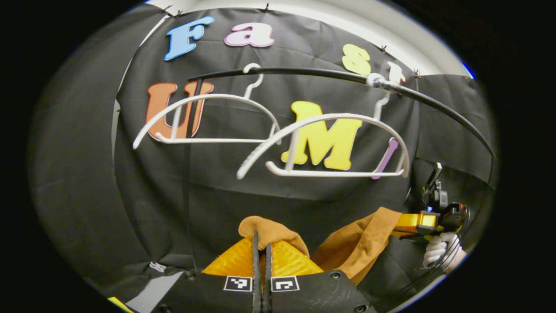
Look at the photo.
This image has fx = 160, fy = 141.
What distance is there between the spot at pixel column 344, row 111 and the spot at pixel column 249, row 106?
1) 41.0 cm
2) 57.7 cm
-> 1)
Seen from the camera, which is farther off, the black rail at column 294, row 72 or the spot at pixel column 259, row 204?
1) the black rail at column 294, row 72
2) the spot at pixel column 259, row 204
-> 2)
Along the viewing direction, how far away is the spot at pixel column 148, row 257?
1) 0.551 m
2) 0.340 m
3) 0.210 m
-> 1)
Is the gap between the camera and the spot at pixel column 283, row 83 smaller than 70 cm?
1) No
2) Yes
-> 2)
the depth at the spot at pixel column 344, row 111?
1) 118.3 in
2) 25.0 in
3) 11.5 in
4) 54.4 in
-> 2)
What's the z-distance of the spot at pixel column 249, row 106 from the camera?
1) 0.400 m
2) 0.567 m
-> 2)
